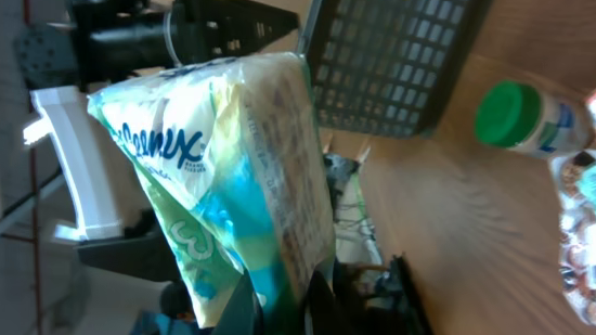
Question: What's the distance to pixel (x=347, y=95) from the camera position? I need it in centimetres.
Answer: Roughly 59.9 cm.

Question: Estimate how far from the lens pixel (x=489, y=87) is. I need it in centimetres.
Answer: About 49.9 cm.

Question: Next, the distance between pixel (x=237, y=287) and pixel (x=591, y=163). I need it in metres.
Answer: About 0.354 m, straight-line.

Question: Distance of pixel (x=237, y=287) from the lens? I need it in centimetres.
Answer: Somewhere near 8.1 cm.

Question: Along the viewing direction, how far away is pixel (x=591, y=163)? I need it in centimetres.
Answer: Roughly 30.7 cm from the viewpoint.

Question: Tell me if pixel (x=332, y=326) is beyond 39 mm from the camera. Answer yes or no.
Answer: yes

